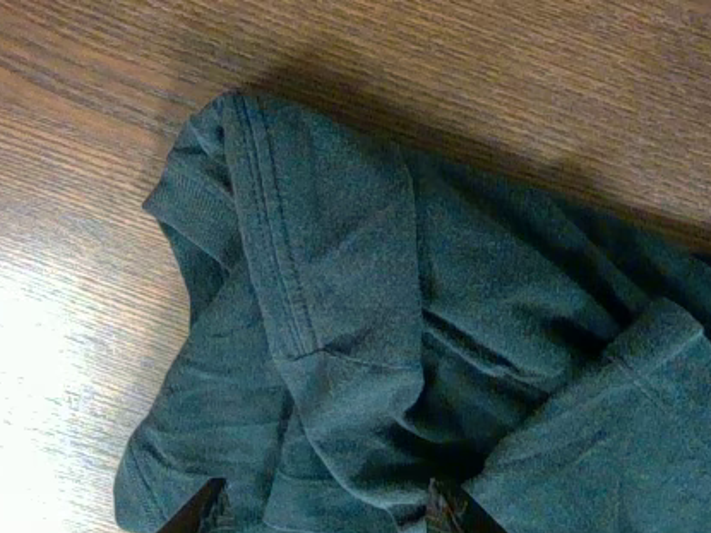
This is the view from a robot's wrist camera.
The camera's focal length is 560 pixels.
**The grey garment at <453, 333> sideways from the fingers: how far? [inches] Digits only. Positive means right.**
1.5

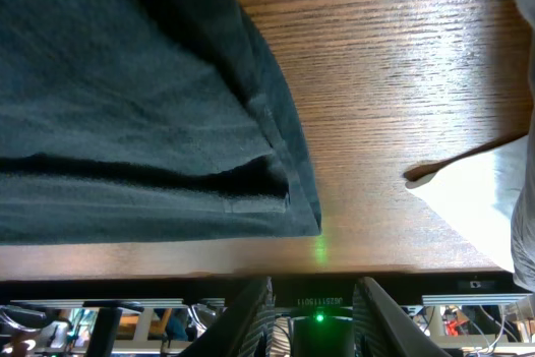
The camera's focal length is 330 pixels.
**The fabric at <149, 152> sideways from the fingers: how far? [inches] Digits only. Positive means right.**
-2.4

